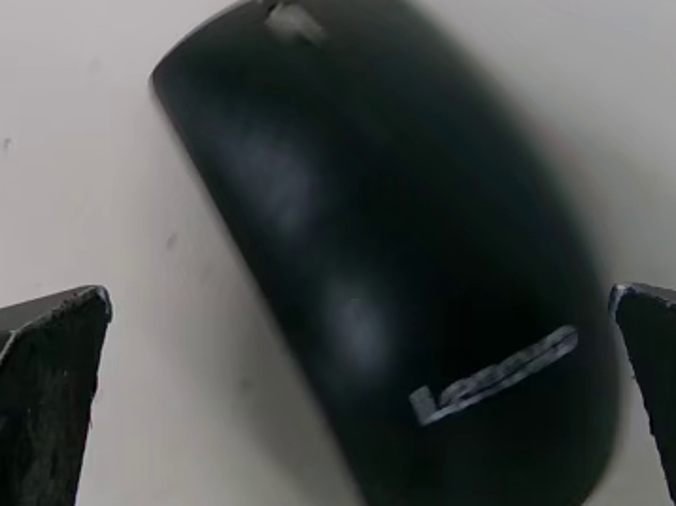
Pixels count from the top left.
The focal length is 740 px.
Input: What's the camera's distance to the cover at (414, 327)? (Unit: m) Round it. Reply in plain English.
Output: The camera sees the cover at (414, 327) at a depth of 0.11 m.
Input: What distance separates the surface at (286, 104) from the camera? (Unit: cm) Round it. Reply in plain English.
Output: The camera sees the surface at (286, 104) at a depth of 12 cm.
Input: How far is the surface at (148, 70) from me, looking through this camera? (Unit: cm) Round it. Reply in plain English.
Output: The range from the camera to the surface at (148, 70) is 15 cm.
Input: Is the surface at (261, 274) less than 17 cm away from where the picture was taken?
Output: yes
